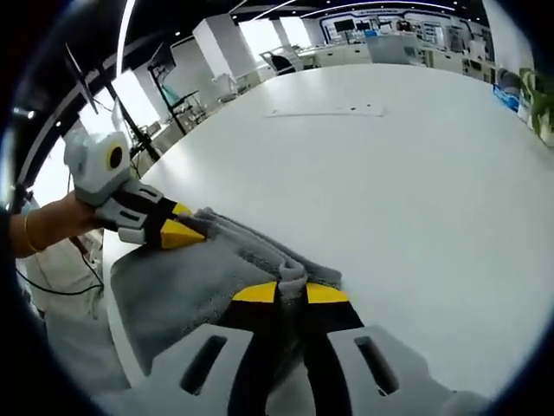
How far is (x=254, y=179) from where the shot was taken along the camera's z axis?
0.247 metres

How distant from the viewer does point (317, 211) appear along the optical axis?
6.92 inches

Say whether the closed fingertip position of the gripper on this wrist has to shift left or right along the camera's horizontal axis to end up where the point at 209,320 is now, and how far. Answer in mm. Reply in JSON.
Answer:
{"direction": "left", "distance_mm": 72}

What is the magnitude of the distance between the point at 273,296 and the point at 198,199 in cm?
22.7

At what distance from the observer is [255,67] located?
3632 mm

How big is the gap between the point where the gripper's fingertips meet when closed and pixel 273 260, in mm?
26

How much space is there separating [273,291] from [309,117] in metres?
0.322

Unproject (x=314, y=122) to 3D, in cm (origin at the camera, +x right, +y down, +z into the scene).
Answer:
(5.1, -14.3, 30.5)

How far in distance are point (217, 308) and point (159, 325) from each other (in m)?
0.077

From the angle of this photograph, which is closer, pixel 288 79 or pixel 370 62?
pixel 288 79

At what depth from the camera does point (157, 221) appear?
0.159m

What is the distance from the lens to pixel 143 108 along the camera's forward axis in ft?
9.718

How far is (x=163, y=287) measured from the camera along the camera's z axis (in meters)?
0.140

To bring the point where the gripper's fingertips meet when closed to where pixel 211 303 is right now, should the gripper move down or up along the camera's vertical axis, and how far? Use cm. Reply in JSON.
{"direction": "down", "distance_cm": 2.9}

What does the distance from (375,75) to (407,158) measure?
1.515 ft

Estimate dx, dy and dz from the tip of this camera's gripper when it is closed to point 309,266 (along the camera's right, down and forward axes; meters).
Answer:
(0.006, -0.009, 0.000)

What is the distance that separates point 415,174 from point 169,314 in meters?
0.288

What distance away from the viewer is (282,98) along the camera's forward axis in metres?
0.493

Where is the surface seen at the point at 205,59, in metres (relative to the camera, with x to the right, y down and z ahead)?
(-2.126, -3.773, 3.385)

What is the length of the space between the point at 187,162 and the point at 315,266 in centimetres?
42.4

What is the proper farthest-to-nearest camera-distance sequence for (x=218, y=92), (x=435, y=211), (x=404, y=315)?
(x=218, y=92), (x=435, y=211), (x=404, y=315)

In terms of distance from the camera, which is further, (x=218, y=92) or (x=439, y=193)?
(x=218, y=92)

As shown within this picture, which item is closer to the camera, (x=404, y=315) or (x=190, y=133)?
(x=404, y=315)

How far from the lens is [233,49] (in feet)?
9.926

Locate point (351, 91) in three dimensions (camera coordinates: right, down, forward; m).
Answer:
(0.160, -0.271, 0.369)

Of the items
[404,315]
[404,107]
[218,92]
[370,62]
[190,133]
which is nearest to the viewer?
[404,315]

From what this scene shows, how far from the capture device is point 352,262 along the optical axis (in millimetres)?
131
